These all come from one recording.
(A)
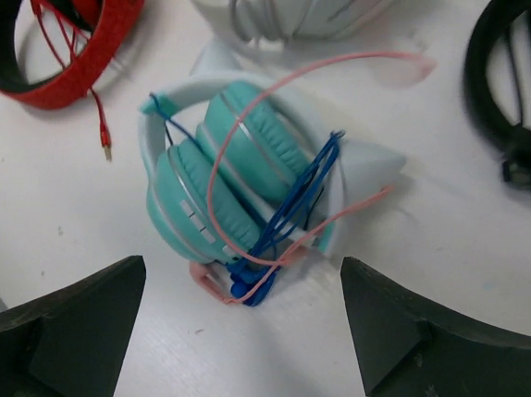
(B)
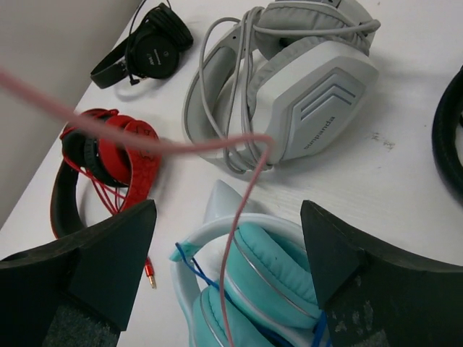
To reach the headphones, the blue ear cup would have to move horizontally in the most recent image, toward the left.
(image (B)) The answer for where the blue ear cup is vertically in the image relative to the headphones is down.
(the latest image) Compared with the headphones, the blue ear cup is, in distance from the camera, closer.
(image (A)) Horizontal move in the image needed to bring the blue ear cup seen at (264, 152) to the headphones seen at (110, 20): left.
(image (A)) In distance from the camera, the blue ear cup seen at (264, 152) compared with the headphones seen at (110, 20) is closer.
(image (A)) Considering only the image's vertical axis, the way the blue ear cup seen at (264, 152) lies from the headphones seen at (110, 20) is down.
